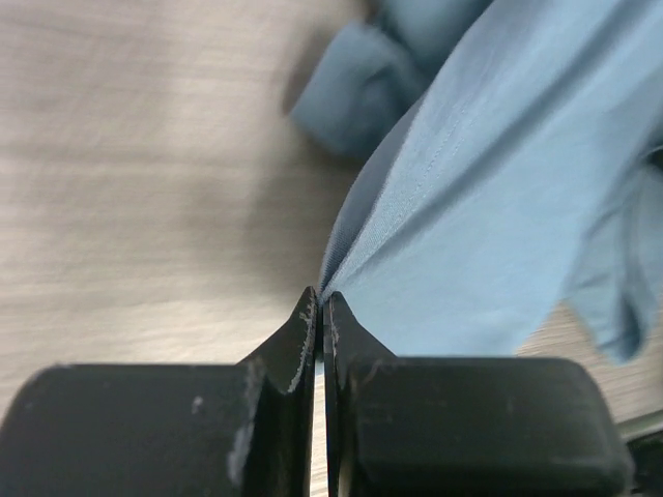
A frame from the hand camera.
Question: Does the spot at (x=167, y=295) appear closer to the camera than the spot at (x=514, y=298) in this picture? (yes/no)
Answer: yes

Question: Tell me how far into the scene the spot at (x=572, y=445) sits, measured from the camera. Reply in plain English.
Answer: Roughly 3.0 centimetres from the viewpoint.

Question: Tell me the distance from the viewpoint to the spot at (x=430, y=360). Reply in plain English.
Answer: That's 3.5 centimetres.

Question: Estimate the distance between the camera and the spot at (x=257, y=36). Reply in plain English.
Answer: Around 18.1 centimetres.

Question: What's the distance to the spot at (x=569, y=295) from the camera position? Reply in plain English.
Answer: 30.6 centimetres from the camera.

